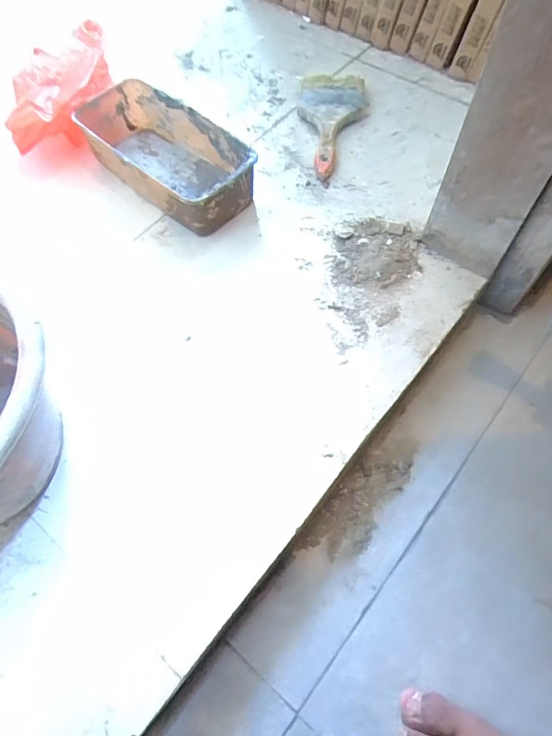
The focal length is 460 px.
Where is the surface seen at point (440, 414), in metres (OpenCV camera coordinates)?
(0.189, 0.053, 0.527)

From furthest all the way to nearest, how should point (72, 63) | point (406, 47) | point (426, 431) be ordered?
point (406, 47) > point (72, 63) > point (426, 431)

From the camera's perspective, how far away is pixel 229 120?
679 millimetres

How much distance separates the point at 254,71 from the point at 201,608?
2.573 ft

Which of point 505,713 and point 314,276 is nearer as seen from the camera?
point 505,713

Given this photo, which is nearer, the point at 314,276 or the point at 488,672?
the point at 488,672

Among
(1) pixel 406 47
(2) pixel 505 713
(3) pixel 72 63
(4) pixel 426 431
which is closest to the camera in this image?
(2) pixel 505 713

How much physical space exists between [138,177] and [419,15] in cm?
50.6

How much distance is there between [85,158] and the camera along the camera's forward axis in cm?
68.0

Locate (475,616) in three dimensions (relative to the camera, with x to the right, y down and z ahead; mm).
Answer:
(191, 238, 440)

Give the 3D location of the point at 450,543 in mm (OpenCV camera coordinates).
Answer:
(179, 180, 471)

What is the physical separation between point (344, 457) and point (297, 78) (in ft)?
2.009

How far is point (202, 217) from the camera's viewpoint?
56.0cm

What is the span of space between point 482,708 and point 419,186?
0.585 metres

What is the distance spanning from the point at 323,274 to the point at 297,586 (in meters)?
0.349

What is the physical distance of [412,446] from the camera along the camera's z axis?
512mm

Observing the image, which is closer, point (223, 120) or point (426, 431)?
point (426, 431)

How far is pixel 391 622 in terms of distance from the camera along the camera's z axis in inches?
17.33

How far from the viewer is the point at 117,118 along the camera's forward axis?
0.664 metres

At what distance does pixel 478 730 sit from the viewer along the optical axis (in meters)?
0.378

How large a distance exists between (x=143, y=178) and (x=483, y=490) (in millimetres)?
542

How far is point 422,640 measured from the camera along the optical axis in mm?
434

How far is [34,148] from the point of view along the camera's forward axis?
0.667 meters
